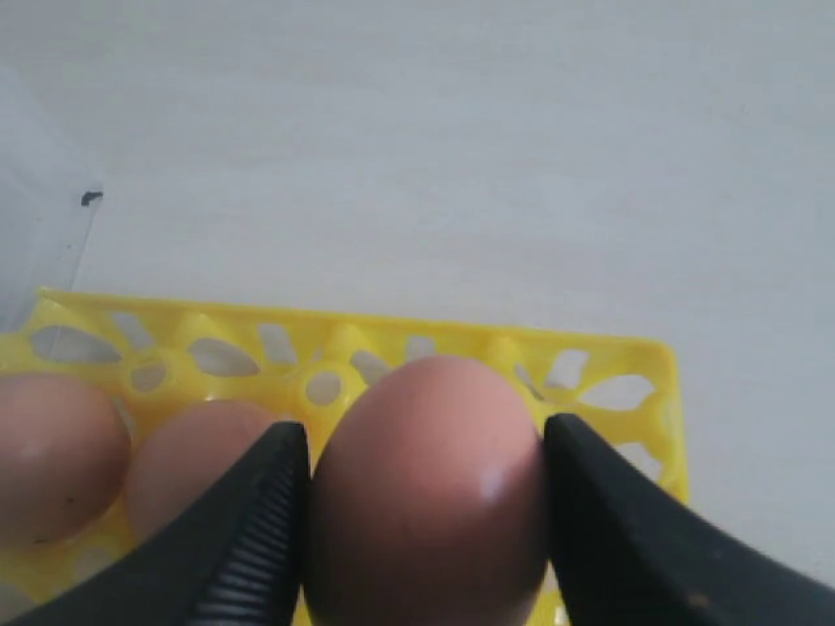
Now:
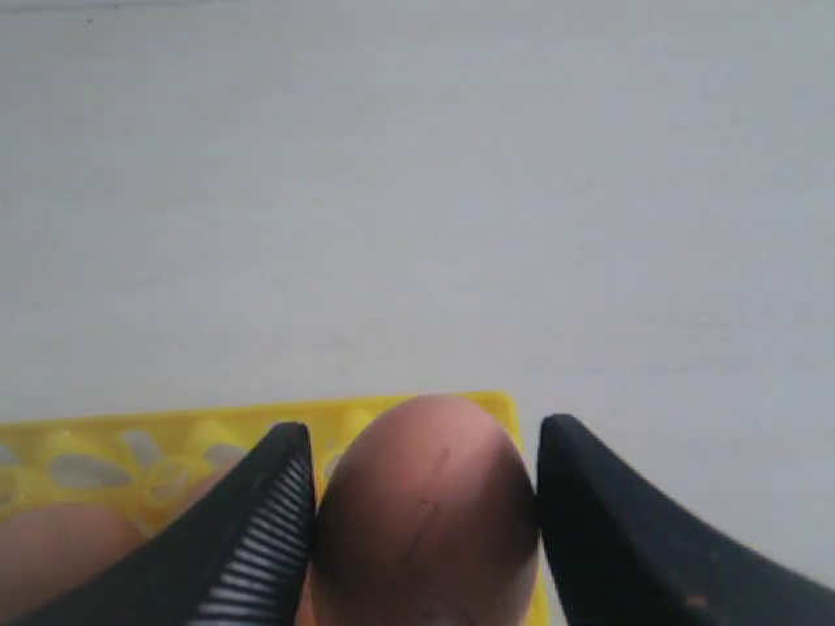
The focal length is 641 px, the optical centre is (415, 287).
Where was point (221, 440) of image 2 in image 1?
[362, 347]
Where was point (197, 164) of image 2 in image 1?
[316, 36]
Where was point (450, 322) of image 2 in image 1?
[581, 250]
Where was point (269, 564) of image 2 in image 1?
on the gripper
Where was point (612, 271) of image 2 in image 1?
[761, 218]
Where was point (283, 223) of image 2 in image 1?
[407, 116]
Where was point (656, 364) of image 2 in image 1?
[797, 324]
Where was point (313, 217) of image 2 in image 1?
[440, 113]
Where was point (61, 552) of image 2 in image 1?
[234, 450]
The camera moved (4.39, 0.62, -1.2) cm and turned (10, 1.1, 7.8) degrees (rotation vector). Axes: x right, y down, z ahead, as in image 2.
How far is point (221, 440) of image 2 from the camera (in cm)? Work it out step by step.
Match in image 1: (362, 347)
Lens distortion: small
With the camera's turn undone = (362, 347) rotated by (-10, -1.1, -7.8) degrees = (364, 471)
Disparity in x = 364 − 221 = 143 px
Pixels from centre = 364 − 415 = -51 px
Depth = (focal length × move right − pixels from centre × move ahead) / disparity = (641 × 4.39 − (-51) × (-1.2)) / 143 = (2813.99 − 61.2) / 143 = 2752.79 / 143 = 19.3 cm
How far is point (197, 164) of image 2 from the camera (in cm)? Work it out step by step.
Match in image 1: (316, 36)
Lens distortion: small
With the camera's turn undone = (316, 36) rotated by (-10, -1.1, -7.8) degrees = (284, 173)
Disparity in x = 284 − 197 = 87 px
Pixels from centre = 284 − 415 = -131 px
Depth = (focal length × move right − pixels from centre × move ahead) / disparity = (641 × 4.39 − (-131) × (-1.2)) / 87 = (2813.99 − 157.2) / 87 = 2656.79 / 87 = 30.5 cm
